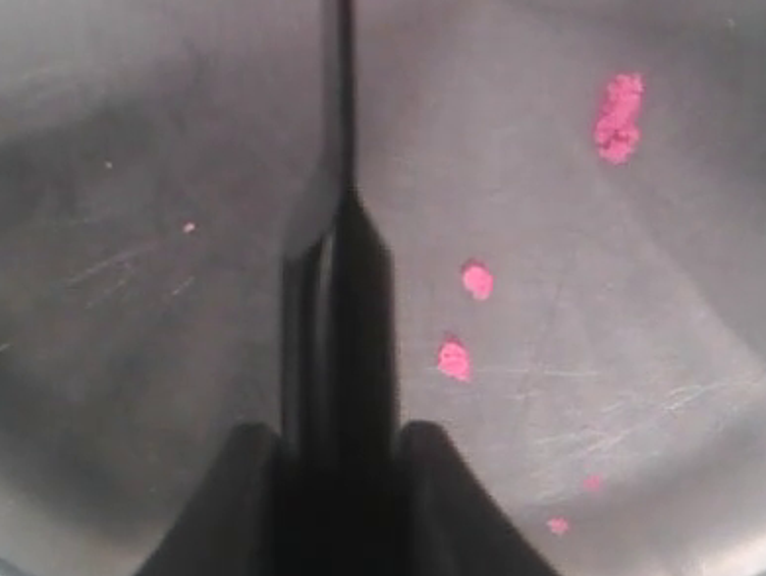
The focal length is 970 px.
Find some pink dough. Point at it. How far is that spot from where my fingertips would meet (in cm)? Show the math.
Where the fingertips would meet: pixel (341, 569), depth ≈ 12.0 cm
Pink dough: pixel (617, 132), depth ≈ 17.1 cm
Ahead = object depth − fingertip depth = 17.1 − 12.0 = 5.1 cm
Right of the fingertips ≈ 4.9 cm
Down from the fingertips ≈ -6.3 cm
Total distance = √(ahead² + right² + down²) = √(5.1² + 4.9² + (-6.3)²) = 9.5 cm
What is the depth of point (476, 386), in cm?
18.5
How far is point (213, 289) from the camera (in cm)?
17.1
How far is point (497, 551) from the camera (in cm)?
9.7
